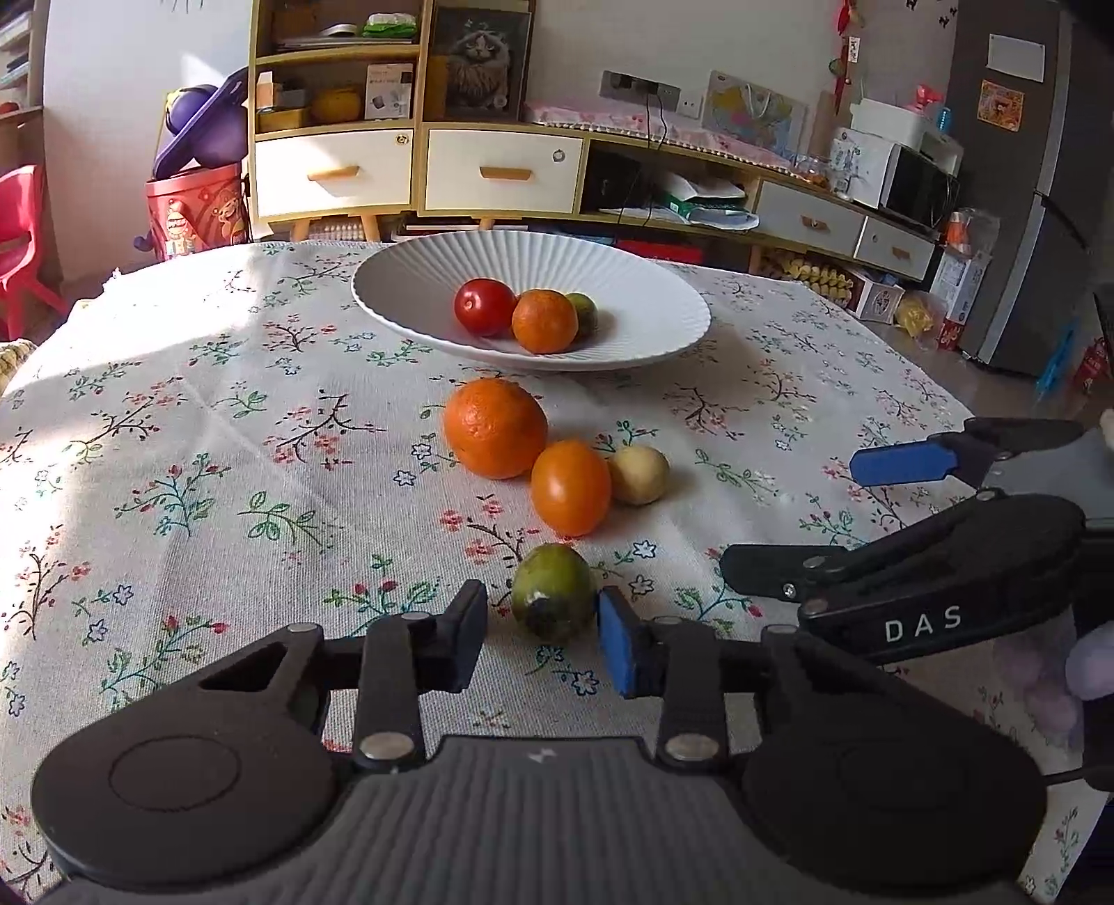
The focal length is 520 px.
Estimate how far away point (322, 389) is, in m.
0.24
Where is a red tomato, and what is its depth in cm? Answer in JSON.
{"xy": [485, 303], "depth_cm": 28.1}
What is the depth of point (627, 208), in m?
1.21
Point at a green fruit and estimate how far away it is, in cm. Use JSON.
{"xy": [551, 592], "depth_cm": 15.1}
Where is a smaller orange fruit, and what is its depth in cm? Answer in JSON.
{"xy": [543, 321], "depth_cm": 26.9}
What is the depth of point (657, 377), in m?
0.30
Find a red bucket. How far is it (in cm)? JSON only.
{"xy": [195, 209], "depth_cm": 86.3}
